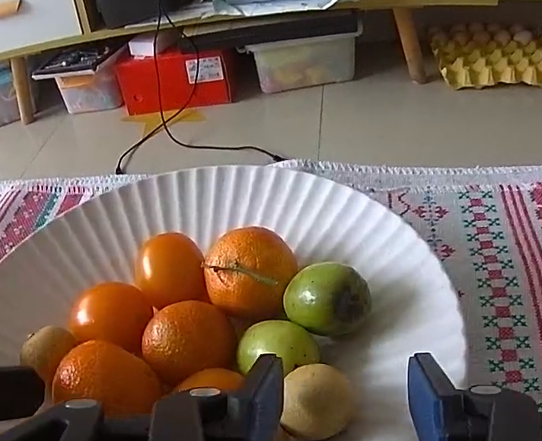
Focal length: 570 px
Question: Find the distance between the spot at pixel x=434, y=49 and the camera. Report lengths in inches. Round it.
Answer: 45 inches

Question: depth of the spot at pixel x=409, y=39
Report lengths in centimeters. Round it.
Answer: 105 centimeters

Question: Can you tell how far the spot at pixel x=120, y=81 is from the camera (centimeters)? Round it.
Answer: 112 centimeters

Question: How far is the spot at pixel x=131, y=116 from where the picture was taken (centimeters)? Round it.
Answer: 116 centimeters

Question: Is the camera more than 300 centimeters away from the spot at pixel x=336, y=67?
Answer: nope

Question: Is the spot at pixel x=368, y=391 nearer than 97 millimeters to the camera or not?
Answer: nope

